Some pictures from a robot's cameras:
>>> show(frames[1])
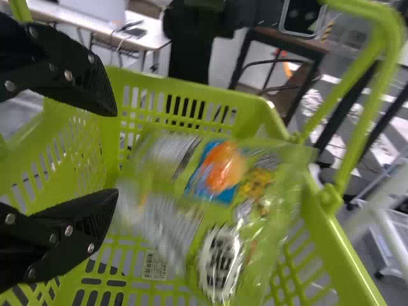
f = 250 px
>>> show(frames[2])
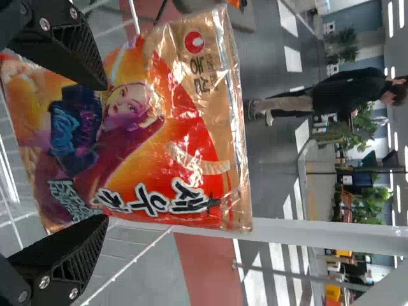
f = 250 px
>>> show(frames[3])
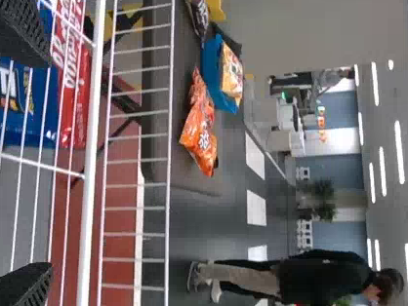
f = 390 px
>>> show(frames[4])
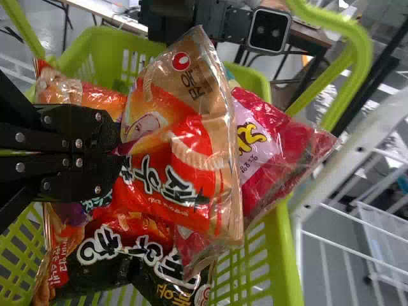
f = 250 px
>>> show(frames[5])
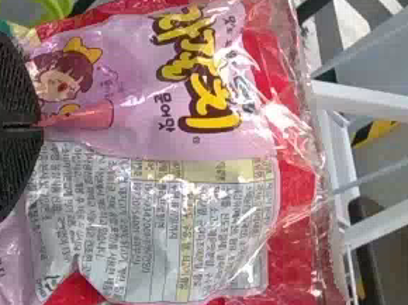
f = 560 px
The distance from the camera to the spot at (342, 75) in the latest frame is 2.3 m.
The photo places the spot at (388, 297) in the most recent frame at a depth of 1.1 m.
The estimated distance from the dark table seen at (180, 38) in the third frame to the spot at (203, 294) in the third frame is 2.9 m.
